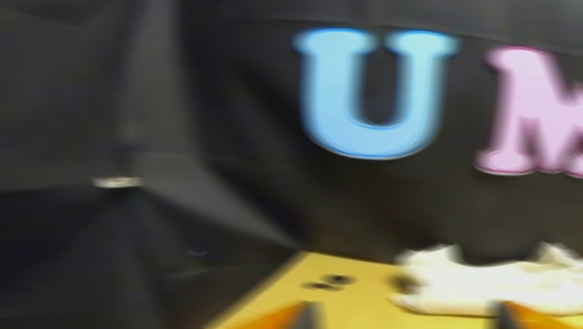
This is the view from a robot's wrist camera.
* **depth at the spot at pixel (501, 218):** 66.8 cm
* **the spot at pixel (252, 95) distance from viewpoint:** 84.1 cm
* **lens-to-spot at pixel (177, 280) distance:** 88.0 cm
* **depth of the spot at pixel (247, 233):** 92.6 cm
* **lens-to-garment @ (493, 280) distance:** 64.6 cm
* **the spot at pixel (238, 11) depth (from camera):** 80.4 cm
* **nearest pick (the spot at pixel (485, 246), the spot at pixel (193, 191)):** the spot at pixel (485, 246)
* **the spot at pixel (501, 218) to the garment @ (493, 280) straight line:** 16.7 cm
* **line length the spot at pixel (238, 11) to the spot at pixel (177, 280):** 79.4 cm
